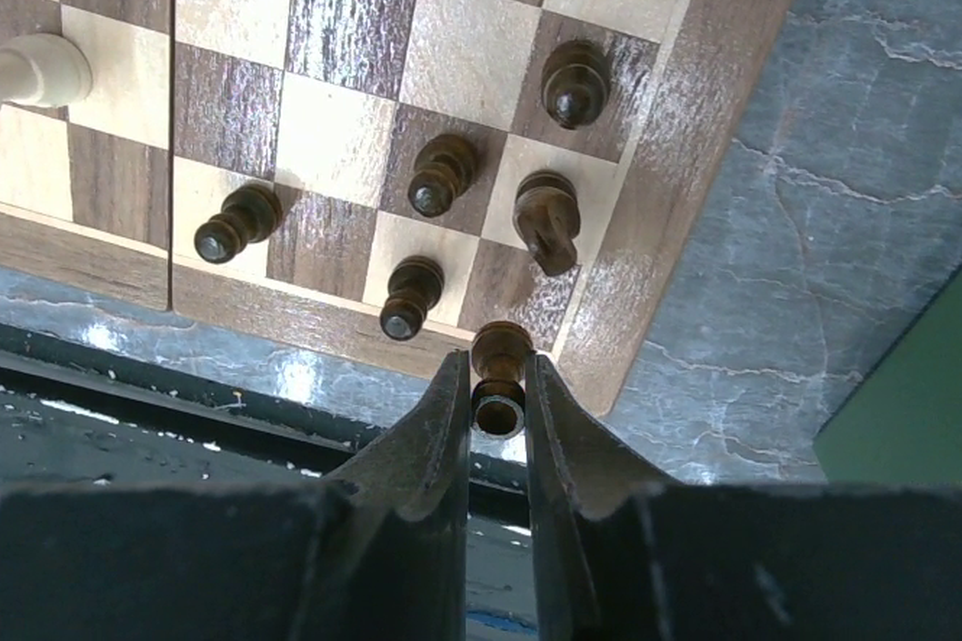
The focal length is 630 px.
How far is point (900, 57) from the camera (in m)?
0.169
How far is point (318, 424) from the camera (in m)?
0.256
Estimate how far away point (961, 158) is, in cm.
18.0
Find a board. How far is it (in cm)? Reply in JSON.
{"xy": [359, 48], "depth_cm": 15.5}
